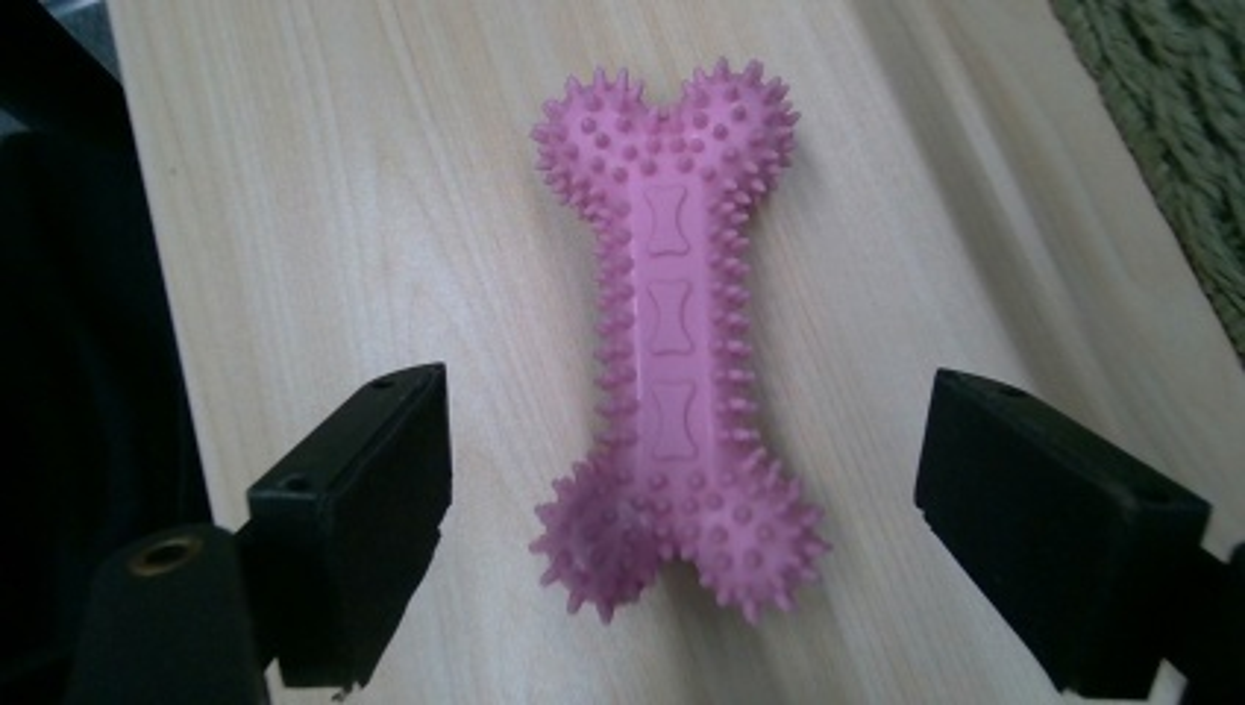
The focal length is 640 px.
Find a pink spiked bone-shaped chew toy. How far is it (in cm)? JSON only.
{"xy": [676, 492], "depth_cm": 12.2}
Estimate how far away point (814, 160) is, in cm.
15.9
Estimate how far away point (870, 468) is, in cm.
14.6
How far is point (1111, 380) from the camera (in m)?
0.14
